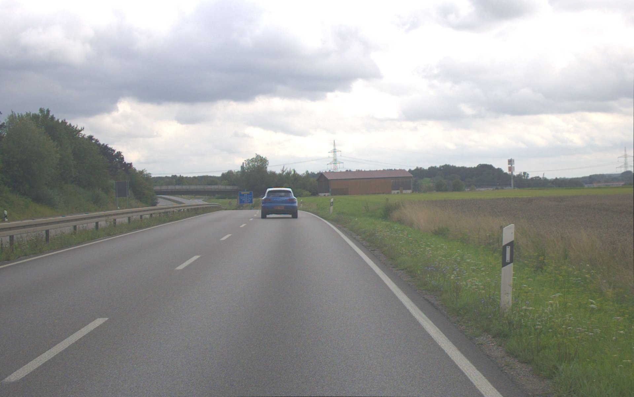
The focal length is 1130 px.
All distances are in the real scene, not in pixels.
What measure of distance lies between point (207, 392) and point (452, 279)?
8868 millimetres

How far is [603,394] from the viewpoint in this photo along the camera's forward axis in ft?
25.3

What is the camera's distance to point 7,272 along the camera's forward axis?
2031 centimetres

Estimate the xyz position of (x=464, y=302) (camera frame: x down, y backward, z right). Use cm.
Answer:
(130, -1374, 182)

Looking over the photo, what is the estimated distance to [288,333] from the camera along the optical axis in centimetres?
1160

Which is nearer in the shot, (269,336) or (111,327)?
(269,336)

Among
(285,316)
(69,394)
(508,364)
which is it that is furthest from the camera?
(285,316)

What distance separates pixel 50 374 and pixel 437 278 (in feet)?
28.0

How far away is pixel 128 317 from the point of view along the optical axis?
42.5ft

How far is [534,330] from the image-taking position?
1083 cm

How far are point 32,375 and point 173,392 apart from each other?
1369mm

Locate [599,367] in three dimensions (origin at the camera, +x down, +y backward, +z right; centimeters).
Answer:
(134, -885, 222)

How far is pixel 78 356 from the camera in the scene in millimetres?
10065

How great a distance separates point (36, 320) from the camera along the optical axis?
12.8 meters

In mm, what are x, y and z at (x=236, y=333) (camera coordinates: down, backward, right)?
(1411, -11609, -809)

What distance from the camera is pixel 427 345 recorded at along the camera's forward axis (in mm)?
10683

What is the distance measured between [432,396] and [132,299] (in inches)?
299

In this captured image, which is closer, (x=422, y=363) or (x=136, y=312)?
(x=422, y=363)

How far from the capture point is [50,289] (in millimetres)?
16576

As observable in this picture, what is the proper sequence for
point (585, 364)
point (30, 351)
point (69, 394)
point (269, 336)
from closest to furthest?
point (69, 394)
point (585, 364)
point (30, 351)
point (269, 336)

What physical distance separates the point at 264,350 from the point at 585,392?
330cm

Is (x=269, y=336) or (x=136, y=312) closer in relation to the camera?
(x=269, y=336)

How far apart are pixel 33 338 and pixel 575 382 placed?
5597 millimetres
